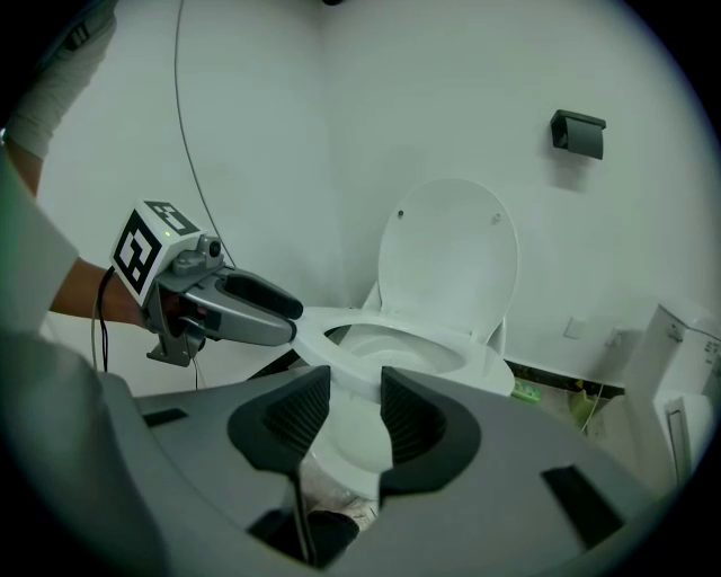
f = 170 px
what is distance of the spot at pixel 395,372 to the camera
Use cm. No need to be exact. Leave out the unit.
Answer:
9
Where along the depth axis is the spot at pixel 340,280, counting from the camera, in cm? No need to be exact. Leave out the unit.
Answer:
113
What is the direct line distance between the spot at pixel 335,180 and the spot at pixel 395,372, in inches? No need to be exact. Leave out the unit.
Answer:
42
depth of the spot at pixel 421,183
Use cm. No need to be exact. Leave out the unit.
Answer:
64
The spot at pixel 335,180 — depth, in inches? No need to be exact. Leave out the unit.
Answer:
35
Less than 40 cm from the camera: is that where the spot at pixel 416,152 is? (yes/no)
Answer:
No.
